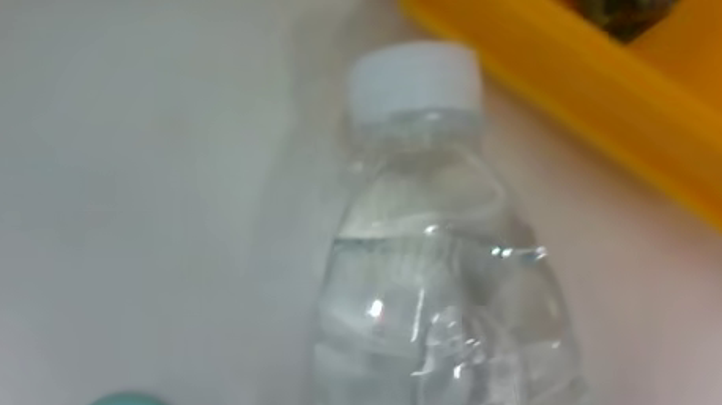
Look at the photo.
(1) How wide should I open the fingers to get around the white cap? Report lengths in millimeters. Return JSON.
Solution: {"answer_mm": 17}
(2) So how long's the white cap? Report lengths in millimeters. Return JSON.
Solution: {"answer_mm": 32}
